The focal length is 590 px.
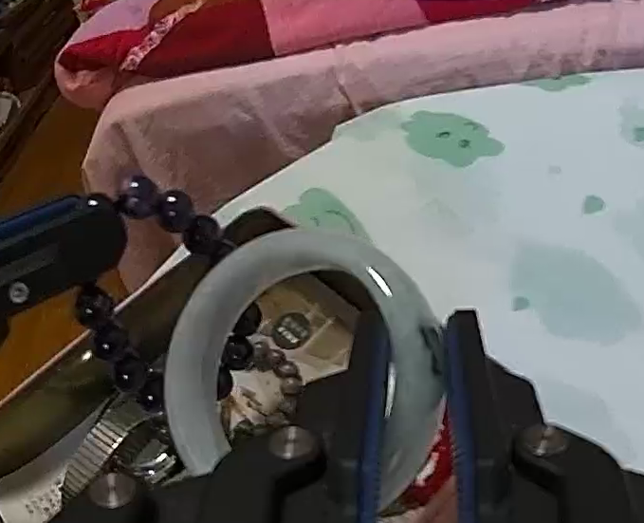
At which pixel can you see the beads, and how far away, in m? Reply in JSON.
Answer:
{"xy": [147, 199], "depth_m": 0.168}

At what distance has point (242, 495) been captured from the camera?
74 mm

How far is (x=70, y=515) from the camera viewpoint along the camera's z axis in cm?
6.9

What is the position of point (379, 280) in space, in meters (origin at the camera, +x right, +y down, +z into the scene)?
(0.013, 0.004, 0.128)

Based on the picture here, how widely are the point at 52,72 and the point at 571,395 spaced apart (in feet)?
7.260

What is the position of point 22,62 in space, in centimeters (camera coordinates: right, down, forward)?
(-111.2, -66.7, 182.0)

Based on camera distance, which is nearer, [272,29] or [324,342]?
[324,342]

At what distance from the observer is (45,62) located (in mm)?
1947

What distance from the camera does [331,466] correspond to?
0.081 m

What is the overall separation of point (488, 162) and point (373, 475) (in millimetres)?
254

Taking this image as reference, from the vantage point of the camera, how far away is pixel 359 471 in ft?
0.263

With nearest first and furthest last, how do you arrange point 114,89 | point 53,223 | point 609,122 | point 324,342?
1. point 53,223
2. point 324,342
3. point 609,122
4. point 114,89

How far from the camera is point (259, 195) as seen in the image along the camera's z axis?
33.9 cm

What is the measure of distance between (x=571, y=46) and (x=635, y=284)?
538mm

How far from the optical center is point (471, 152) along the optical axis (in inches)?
12.34

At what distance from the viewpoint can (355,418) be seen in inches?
3.51

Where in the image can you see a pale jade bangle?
(210, 342)

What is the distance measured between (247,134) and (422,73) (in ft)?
0.829

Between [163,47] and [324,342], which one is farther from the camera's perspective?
[163,47]
